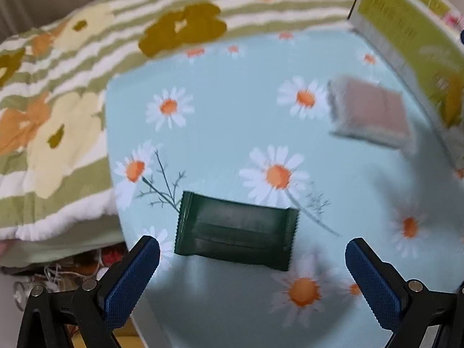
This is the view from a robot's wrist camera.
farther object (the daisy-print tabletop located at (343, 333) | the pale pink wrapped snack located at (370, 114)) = pale pink wrapped snack
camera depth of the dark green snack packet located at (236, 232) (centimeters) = 17.6
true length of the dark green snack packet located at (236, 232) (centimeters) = 9.8
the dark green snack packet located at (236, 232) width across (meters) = 0.051
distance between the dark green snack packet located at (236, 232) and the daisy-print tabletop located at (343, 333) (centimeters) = 13.9
